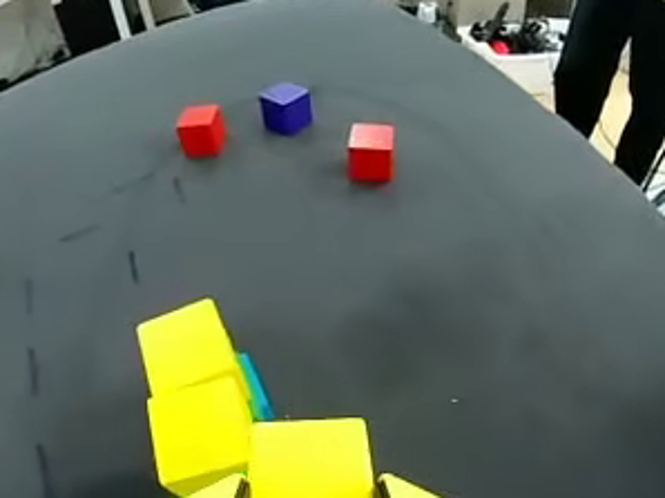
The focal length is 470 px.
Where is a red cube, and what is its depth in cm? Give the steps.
Location: (371, 141)
Edges: (371, 123), (371, 182)
Span in pixels = 182 − 123 = 59 px
True span ≈ 4.2 cm
Depth = focal length × true span / span in pixels = 470 × 4.2 / 59 = 33.5 cm
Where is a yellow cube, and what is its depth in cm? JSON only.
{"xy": [313, 472], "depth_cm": 10.3}
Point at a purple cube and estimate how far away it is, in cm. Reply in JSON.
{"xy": [286, 112], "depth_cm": 35.4}
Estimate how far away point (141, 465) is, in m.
0.223
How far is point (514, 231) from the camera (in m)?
0.292
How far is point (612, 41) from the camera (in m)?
0.850
